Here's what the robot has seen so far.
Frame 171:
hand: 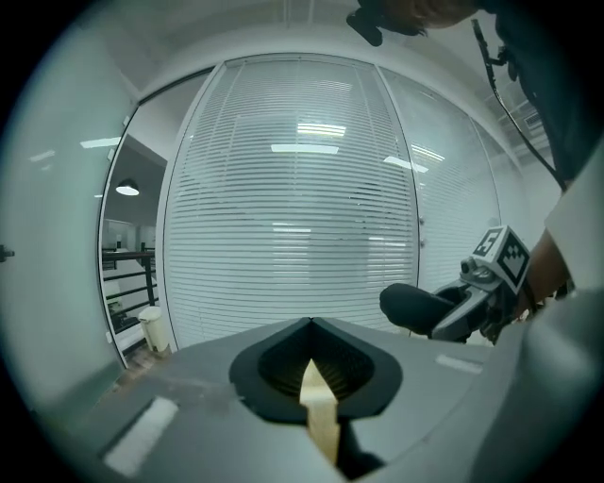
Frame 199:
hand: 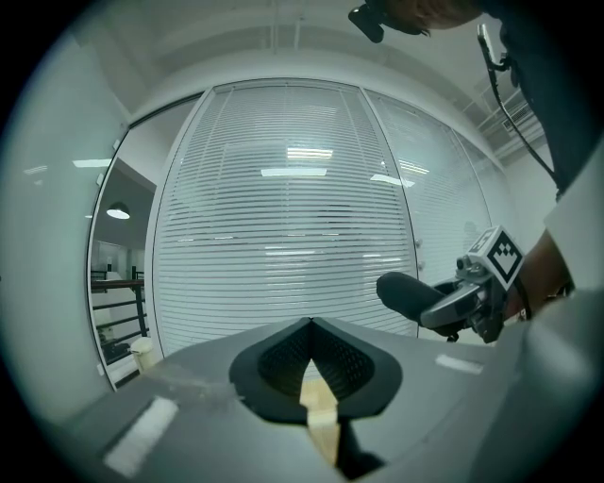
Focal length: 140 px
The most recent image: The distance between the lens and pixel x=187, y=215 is 47.3 centimetres.
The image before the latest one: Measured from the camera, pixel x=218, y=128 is 50.2 centimetres away.
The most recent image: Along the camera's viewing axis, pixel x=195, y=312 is 42.0 centimetres out.
